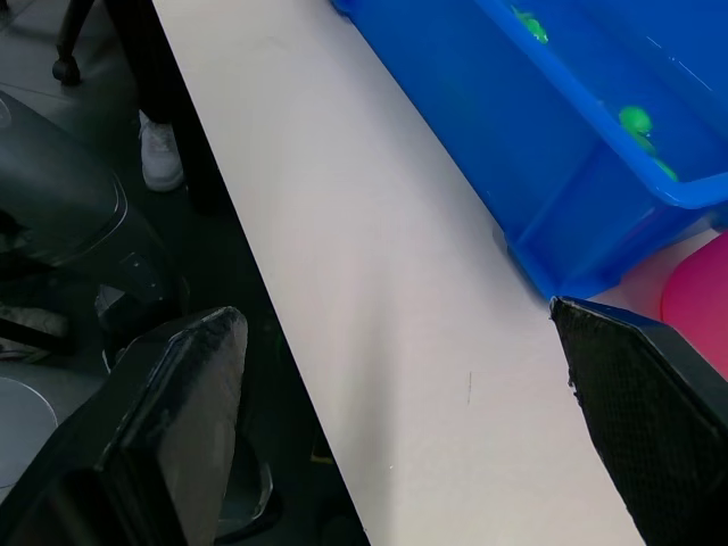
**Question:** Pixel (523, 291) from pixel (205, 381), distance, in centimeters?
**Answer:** As the crow flies, pixel (523, 291) to pixel (205, 381) is 19.7cm.

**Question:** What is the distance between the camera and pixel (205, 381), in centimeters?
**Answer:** The distance between the lens and pixel (205, 381) is 7.4cm.

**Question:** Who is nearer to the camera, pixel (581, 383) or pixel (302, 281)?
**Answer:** Checking pixel (581, 383) against pixel (302, 281), the one with less depth is pixel (581, 383).

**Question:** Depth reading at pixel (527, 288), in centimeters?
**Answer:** The distance from the camera to pixel (527, 288) comes out to 23.8cm.

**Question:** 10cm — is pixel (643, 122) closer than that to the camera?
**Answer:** no

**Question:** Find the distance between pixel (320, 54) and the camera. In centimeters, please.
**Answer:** The camera depth at pixel (320, 54) is 32.1cm.

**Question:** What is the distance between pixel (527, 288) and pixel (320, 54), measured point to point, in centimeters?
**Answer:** As the crow flies, pixel (527, 288) to pixel (320, 54) is 22.0cm.

